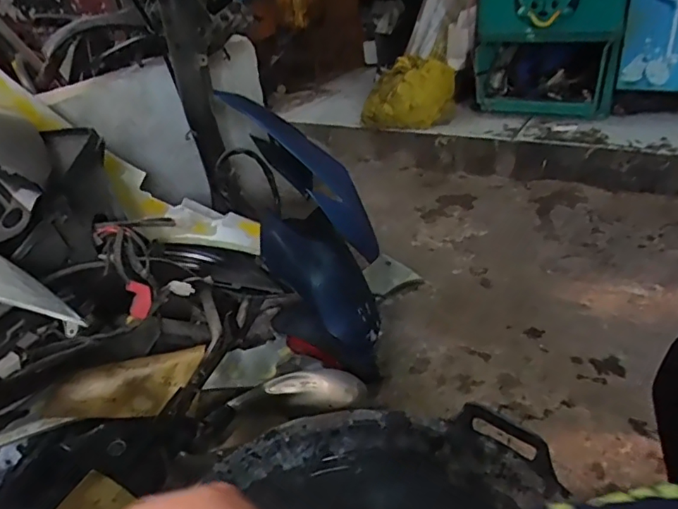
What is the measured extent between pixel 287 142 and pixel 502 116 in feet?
2.61

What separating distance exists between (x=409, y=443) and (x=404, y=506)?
0.281ft

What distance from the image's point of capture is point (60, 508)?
681 mm

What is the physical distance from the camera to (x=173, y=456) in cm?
81.3

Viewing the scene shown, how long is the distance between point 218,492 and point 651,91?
1.79 m

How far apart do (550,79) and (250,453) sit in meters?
1.38

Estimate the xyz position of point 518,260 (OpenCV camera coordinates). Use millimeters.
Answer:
(406, 14, 1190)

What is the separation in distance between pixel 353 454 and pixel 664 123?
53.78 inches

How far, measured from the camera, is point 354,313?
0.91m

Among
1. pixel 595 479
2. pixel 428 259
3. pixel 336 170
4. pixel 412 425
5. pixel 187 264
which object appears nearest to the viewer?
pixel 412 425

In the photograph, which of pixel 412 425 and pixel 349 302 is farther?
pixel 349 302

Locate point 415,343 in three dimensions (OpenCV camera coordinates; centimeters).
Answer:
(14.3, 16.7, 98.4)

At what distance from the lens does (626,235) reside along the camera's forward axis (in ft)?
4.04

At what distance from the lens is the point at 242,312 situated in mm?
929

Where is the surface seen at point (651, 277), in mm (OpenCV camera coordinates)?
(653, 48, 1099)

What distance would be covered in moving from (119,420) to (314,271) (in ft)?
1.28

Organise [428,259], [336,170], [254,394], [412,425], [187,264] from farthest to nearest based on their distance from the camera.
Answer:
[428,259] → [336,170] → [187,264] → [254,394] → [412,425]

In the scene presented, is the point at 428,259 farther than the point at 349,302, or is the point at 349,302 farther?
the point at 428,259

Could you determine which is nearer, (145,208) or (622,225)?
(145,208)

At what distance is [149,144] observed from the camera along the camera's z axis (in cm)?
114.5

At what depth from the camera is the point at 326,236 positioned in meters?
1.02

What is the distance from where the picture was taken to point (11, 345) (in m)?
0.54

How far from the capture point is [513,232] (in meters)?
1.27
